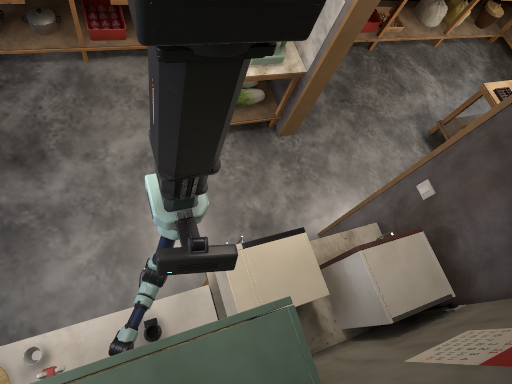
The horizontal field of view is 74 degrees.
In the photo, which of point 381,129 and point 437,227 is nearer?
point 437,227

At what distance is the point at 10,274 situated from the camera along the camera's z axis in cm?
223.6

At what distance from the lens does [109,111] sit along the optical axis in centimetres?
291.3

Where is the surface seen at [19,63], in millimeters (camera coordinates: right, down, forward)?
(-2008, -1091, 2879)

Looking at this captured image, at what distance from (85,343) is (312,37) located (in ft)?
7.730

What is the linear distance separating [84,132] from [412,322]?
8.858 feet

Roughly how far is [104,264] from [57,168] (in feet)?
2.781

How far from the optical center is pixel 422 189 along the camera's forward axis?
5.924 ft

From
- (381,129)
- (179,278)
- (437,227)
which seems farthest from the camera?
(381,129)

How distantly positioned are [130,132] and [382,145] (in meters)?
2.501

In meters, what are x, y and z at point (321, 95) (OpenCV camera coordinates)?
(0.705, -1.038, 3.648)

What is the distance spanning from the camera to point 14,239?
2.326 metres

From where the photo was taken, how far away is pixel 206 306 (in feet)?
5.590

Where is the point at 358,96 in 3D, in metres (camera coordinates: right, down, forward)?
(1.146, -1.068, 3.790)

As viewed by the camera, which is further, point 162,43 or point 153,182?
point 153,182

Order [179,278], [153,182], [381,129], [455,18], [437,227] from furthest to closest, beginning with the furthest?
[455,18] → [381,129] → [179,278] → [437,227] → [153,182]

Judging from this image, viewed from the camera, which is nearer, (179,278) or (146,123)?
(179,278)

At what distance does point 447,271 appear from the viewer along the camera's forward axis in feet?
5.853

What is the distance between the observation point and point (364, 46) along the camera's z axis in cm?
418.4

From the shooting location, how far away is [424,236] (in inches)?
66.54

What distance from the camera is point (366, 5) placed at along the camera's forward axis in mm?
2050

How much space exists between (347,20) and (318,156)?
54.65 inches

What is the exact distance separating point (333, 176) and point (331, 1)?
1528 millimetres
